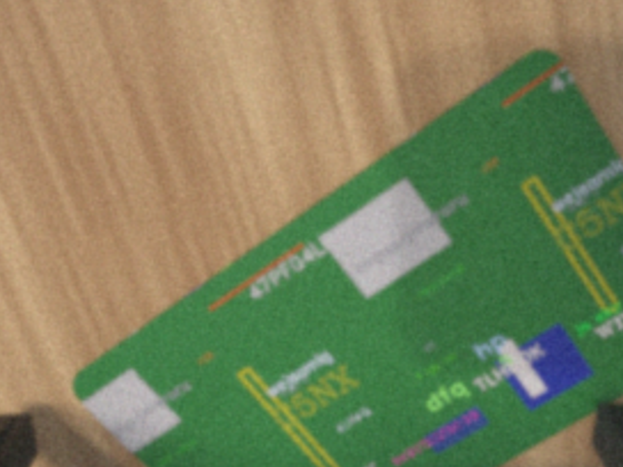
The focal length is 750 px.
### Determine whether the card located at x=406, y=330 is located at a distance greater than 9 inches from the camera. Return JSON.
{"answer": false}

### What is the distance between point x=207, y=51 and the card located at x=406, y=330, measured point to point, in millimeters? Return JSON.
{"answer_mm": 49}

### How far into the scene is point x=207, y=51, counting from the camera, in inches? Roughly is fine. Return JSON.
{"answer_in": 4}

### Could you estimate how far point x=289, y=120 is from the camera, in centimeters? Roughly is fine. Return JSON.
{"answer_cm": 10}

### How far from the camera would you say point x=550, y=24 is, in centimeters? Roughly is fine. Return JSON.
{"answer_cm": 10}

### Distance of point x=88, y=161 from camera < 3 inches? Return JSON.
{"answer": false}

